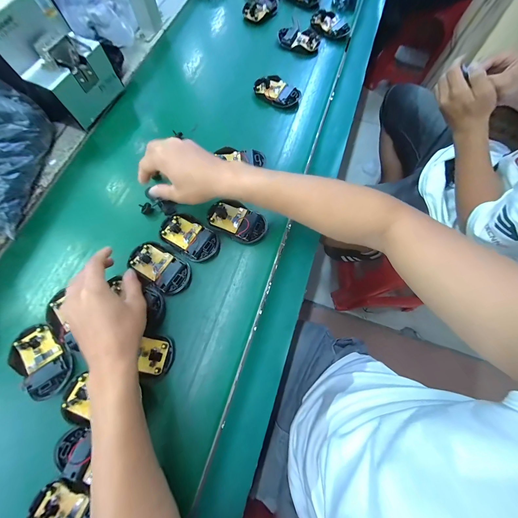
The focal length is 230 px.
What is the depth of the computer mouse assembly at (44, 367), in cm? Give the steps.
Edge pixels: (18, 335), (62, 390)
Real size ≈ 9.3 cm
Size in the image = √((62 − 18)² + (390 − 335)²) = 70 px
Distance = focal length × real size ÷ size in the image = 230 × 9.3 ÷ 70 = 30.6 cm
